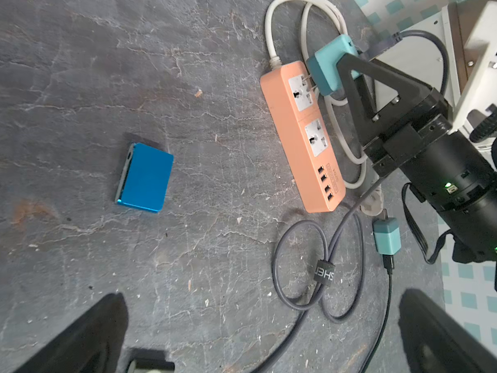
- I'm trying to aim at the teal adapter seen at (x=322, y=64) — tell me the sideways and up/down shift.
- 6.3 cm right, then 4.1 cm up
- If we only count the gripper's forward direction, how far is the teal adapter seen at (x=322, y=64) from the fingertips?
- 21.6 cm
